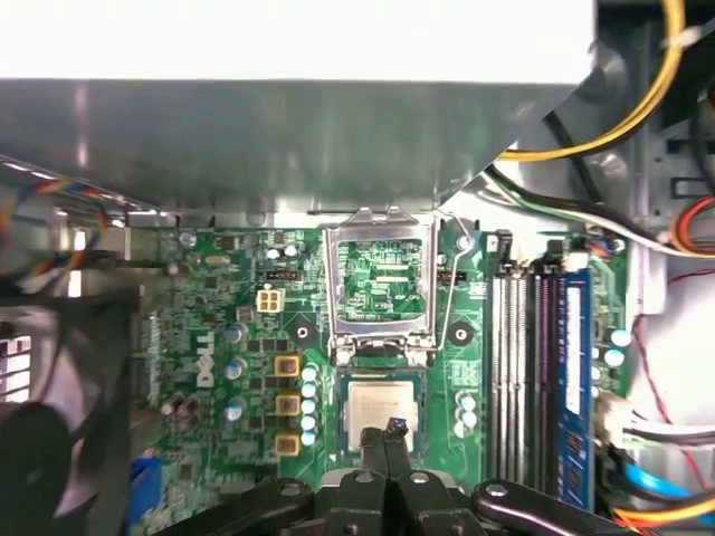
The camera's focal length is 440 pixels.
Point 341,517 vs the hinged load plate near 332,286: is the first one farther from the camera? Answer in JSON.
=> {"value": false}
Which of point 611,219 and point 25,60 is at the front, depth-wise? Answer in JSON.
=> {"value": "point 25,60"}
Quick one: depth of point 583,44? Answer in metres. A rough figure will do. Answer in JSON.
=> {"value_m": 0.07}
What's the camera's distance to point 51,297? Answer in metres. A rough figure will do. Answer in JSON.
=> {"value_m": 0.13}
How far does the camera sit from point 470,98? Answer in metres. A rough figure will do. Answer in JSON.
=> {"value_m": 0.08}
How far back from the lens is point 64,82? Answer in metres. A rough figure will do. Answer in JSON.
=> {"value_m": 0.07}
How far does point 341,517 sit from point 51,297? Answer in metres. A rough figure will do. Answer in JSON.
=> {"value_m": 0.10}
